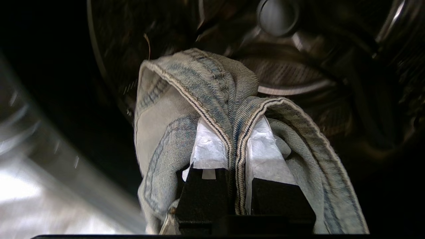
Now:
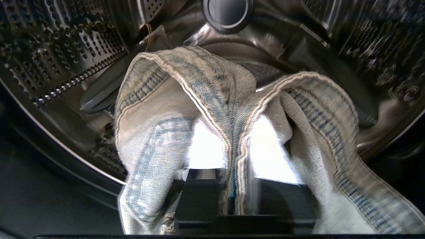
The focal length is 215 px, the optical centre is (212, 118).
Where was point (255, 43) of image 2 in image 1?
[301, 48]
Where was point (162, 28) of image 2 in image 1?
[217, 28]
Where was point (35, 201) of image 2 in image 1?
[127, 170]
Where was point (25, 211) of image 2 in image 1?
[123, 175]
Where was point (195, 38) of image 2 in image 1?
[245, 40]
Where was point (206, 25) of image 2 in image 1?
[257, 29]
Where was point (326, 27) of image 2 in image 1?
[378, 40]
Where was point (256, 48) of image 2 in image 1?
[302, 53]
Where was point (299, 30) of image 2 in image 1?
[348, 41]
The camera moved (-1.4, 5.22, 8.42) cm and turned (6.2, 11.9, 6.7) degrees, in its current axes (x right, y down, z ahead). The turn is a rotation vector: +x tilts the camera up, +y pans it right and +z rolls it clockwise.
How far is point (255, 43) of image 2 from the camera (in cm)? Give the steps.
In image 1: (301, 48)
Lens distortion: small
Without the rotation = (301, 48) rotated by (-6.2, -11.9, -6.7) degrees = (244, 70)
Shift in y = 70 − 43 = 27 px
Pixels from centre = 70 − 118 = -48 px
Depth = (focal length × move down − pixels from centre × move ahead) / shift = (215 × 5.22 − (-48) × 8.42) / 27 = (1122.3 − (-404.16)) / 27 = 1526.46 / 27 = 56.5 cm
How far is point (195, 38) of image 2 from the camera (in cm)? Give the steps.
In image 1: (245, 40)
Lens distortion: small
Without the rotation = (245, 40) rotated by (-6.2, -11.9, -6.7) degrees = (192, 65)
Shift in y = 65 − 38 = 27 px
Pixels from centre = 65 − 118 = -53 px
Depth = (focal length × move down − pixels from centre × move ahead) / shift = (215 × 5.22 − (-53) × 8.42) / 27 = (1122.3 − (-446.26)) / 27 = 1568.56 / 27 = 58.1 cm
